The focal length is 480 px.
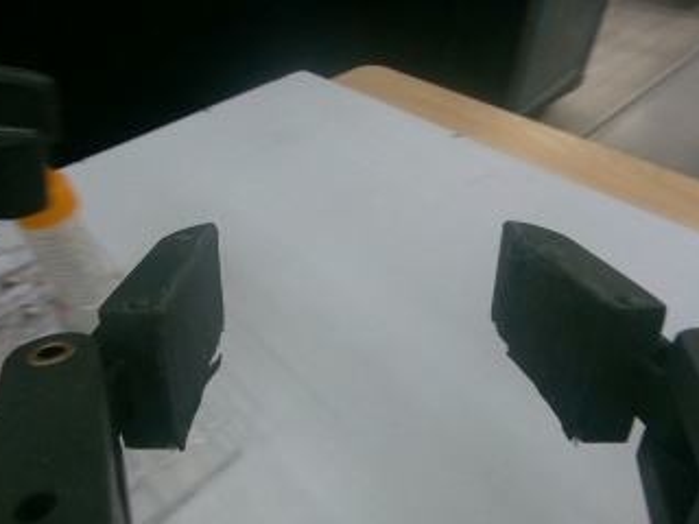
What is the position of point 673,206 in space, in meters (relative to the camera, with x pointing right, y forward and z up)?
(0.246, 0.371, 0.042)

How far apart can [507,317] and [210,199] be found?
295 millimetres

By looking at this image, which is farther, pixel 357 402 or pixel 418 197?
pixel 418 197

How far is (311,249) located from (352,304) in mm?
54

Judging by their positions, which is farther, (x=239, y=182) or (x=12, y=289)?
(x=239, y=182)

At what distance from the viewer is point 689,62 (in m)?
2.247

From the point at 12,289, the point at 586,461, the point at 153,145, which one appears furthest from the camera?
the point at 153,145

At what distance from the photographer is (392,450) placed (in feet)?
0.703

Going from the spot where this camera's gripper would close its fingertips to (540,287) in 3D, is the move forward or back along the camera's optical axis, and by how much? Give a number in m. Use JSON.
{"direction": "back", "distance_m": 0.029}

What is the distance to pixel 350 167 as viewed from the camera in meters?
0.378

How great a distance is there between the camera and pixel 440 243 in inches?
12.33

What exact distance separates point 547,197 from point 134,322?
336mm

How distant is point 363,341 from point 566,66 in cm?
178.1

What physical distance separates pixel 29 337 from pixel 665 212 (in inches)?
16.16

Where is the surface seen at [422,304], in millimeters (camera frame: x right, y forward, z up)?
(42, 276, -24)

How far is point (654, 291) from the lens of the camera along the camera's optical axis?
0.927 feet

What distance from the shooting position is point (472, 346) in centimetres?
25.5

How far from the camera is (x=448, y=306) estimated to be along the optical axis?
275mm

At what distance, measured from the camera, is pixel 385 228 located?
0.324 meters

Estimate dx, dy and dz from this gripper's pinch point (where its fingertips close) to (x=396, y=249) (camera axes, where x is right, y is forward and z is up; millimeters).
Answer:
(27, 196, 14)

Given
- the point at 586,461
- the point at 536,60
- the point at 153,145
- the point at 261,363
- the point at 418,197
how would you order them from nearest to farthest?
the point at 586,461, the point at 261,363, the point at 418,197, the point at 153,145, the point at 536,60

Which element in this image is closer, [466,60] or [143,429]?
[143,429]

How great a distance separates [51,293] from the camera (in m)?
0.186

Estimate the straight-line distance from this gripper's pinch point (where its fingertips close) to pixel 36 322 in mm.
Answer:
141

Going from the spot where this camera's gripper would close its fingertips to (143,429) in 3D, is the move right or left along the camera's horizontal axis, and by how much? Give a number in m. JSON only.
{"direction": "left", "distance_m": 0.034}

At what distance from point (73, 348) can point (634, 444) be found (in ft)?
0.772

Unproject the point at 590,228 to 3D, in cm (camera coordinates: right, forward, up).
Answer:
(16.0, 32.3, 2.3)
